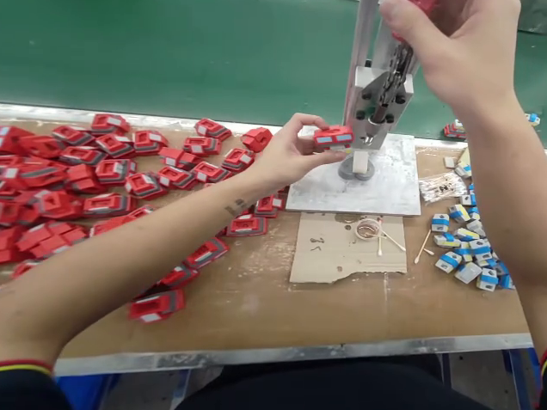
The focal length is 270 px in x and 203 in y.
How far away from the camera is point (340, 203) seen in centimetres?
39.3

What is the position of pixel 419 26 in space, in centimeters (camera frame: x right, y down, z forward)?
(8.2, -14.3, 12.9)

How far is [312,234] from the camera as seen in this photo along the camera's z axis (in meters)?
0.40

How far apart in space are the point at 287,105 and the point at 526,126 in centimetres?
88.5

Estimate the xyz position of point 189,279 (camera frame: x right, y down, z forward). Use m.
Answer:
(-0.091, 0.117, 0.403)

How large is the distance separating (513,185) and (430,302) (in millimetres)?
276

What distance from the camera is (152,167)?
476 mm

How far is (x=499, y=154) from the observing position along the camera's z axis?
0.15m

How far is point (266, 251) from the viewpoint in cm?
41.1

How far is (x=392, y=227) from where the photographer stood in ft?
1.25

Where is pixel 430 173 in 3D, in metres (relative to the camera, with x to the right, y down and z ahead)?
(0.259, -0.068, 0.402)

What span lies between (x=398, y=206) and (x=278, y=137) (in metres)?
0.21

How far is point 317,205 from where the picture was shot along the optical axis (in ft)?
1.31

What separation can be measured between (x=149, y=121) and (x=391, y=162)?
403 millimetres

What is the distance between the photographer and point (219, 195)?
1.001 feet

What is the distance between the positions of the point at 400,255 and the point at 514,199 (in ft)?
0.75

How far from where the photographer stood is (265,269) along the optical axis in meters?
0.40
